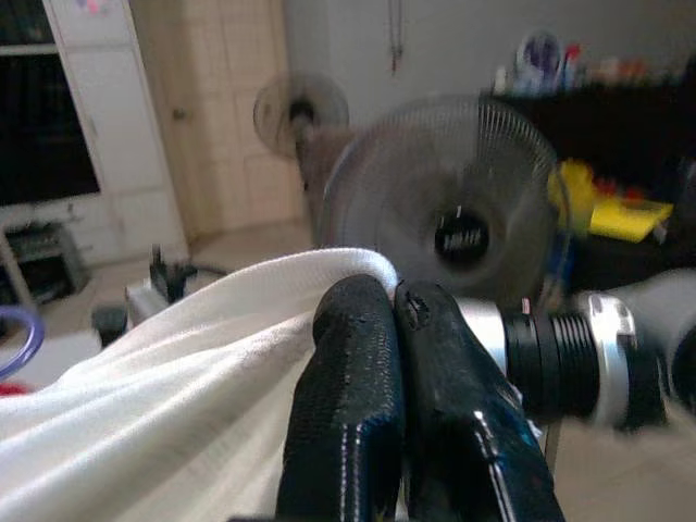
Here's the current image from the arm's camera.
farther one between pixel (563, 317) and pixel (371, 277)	pixel (563, 317)
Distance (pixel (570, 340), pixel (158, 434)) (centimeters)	20.1
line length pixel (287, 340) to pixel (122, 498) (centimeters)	5.2
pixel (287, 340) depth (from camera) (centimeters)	10.4
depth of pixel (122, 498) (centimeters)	10.1
